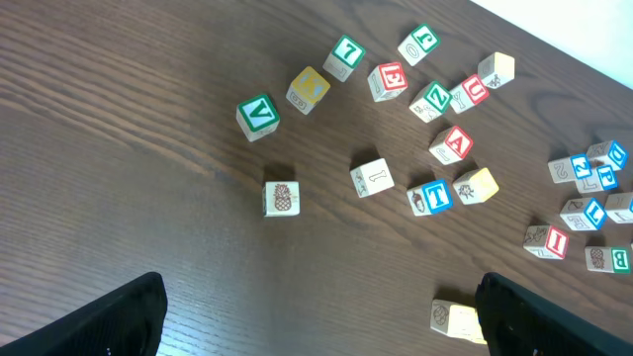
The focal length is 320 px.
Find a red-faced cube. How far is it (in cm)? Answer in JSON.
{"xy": [451, 144], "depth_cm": 35.2}
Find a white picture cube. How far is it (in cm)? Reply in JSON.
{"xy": [372, 179], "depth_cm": 31.8}
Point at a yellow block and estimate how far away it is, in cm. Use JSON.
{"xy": [311, 85], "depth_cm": 31.8}
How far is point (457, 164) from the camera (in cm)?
38.7
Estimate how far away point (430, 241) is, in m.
0.358
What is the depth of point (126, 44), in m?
0.306
